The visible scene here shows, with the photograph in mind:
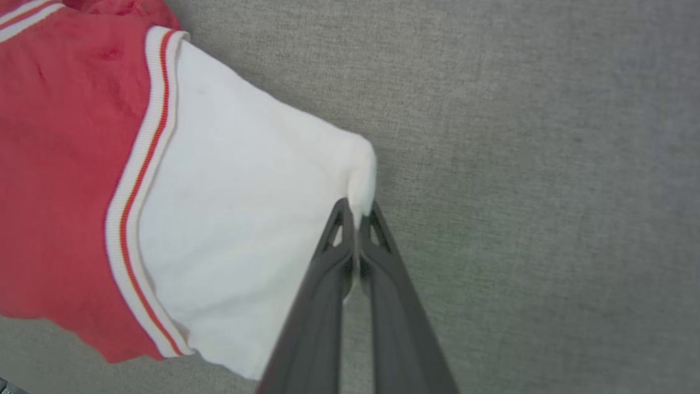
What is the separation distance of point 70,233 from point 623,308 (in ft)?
0.83

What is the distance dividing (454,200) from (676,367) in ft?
0.39

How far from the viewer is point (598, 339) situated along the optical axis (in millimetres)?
125

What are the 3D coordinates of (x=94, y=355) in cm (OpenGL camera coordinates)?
(-14.8, -9.2, -16.9)

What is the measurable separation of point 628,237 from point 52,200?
10.55 inches

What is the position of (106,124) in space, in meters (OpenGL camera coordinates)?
(-0.116, 0.035, -0.139)

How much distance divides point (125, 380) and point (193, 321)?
7.6 cm

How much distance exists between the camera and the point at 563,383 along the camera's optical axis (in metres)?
0.13

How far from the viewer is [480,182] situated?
0.432ft

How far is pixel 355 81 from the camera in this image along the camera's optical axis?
5.49 inches

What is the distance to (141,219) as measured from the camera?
0.14 meters

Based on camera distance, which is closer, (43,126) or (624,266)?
(624,266)

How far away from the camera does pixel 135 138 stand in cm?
13.6

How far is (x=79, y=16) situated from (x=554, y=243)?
255 millimetres

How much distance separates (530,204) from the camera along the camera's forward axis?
0.13m

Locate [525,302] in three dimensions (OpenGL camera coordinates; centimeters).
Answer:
(7.6, -4.6, -13.0)

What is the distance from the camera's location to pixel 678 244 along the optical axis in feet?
0.40

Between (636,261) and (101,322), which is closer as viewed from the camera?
(636,261)

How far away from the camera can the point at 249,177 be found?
13.0 cm

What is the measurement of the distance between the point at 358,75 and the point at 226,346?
14.1 centimetres
